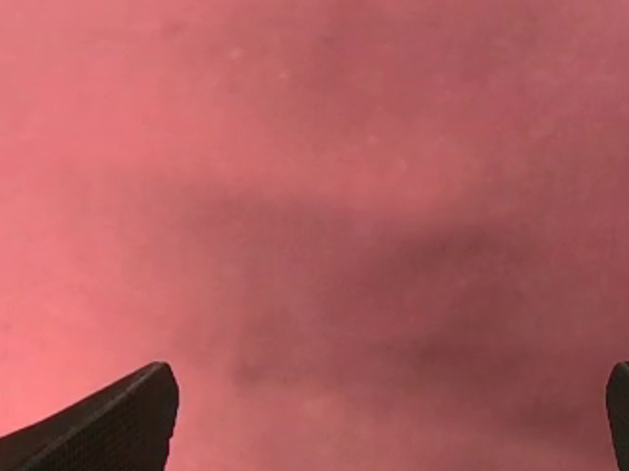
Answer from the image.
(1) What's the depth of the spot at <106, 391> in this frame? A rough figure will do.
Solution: Around 13cm.
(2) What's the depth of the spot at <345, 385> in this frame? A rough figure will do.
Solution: Around 18cm.
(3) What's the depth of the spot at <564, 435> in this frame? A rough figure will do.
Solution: Around 16cm.
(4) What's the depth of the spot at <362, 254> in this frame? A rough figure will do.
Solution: Around 17cm.
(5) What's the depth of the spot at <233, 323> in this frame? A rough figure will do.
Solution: Around 19cm.
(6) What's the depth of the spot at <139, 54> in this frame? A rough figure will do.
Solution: Around 18cm.
